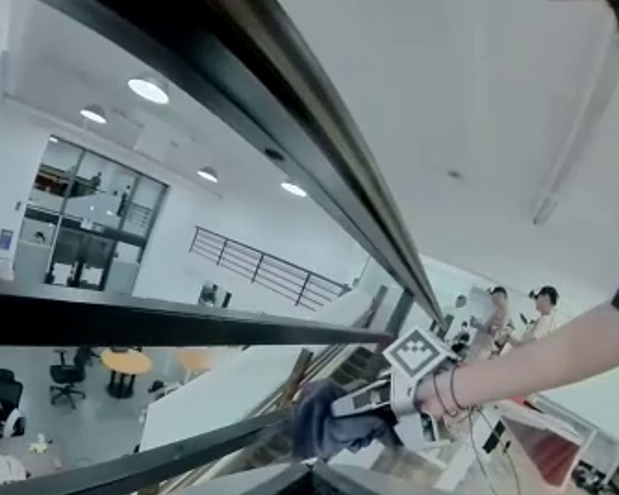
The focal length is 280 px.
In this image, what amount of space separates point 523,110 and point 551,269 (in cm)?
313.6

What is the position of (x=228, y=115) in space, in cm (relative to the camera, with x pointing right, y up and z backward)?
(-6.5, 11.1, -23.0)

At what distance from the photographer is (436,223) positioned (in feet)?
18.818

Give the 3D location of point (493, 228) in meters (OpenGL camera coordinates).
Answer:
(3.522, 0.511, -4.977)

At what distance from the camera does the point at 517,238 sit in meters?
4.692

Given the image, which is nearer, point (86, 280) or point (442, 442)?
point (442, 442)

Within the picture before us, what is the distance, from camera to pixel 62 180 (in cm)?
587.7

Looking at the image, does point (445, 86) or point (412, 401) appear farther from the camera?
point (445, 86)

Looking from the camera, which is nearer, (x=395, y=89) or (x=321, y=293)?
(x=395, y=89)

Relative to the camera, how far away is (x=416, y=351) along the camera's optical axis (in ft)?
1.173

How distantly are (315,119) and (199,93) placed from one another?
0.346ft

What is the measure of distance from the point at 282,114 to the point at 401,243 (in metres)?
0.428

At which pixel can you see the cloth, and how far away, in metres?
[327,421], 0.372 metres

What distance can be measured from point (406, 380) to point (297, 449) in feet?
0.678

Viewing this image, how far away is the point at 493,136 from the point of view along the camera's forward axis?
11.126ft

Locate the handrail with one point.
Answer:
[247, 58]

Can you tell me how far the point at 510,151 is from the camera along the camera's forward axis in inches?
136.28

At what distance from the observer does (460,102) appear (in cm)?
321.1

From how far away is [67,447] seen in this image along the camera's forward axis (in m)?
2.643
